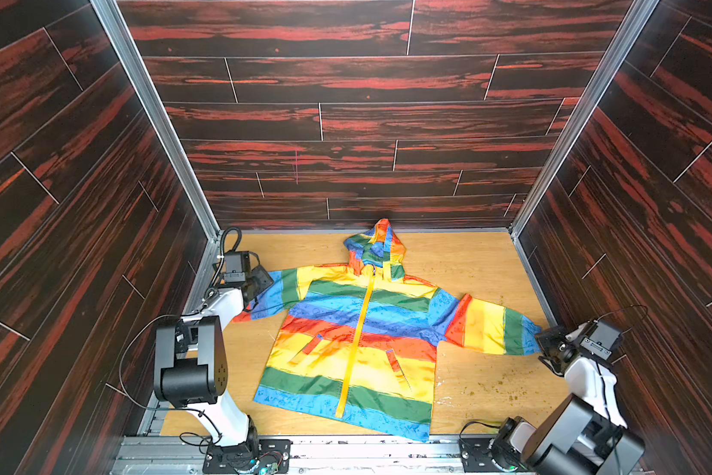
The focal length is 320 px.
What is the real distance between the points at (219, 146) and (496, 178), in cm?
91.0
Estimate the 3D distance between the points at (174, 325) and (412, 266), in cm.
80.4
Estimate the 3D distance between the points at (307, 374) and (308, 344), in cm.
9.1
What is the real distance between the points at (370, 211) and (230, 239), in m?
0.558
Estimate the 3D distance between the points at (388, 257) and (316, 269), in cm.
25.7
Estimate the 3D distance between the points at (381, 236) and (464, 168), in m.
0.371
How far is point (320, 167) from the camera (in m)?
1.017
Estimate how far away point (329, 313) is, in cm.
99.7
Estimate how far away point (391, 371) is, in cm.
88.4
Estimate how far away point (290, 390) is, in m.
0.845
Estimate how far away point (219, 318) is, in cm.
51.7
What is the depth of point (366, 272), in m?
1.062
